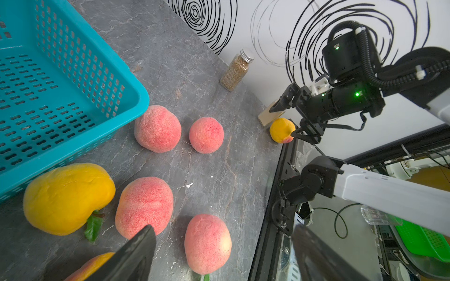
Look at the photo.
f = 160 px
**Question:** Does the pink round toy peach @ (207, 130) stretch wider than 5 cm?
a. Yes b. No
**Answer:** a. Yes

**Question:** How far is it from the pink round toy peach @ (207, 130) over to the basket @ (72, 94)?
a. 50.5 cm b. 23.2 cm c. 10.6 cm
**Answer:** b. 23.2 cm

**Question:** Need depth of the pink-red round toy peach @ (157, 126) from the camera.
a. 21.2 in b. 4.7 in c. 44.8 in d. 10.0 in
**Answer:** d. 10.0 in

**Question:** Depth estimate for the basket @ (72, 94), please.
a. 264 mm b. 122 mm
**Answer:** a. 264 mm

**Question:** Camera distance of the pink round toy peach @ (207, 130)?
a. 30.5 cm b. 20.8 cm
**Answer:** a. 30.5 cm

